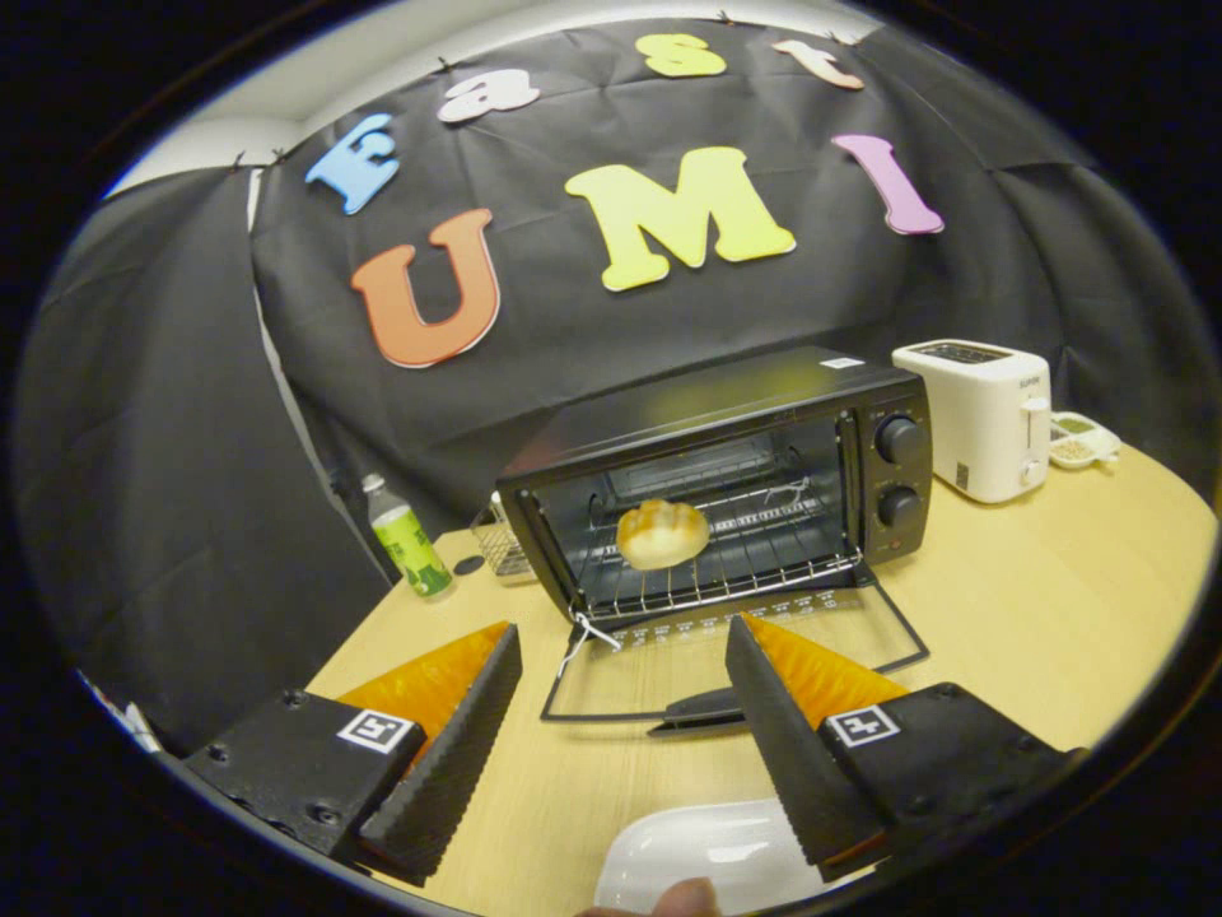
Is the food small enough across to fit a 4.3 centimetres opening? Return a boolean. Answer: False
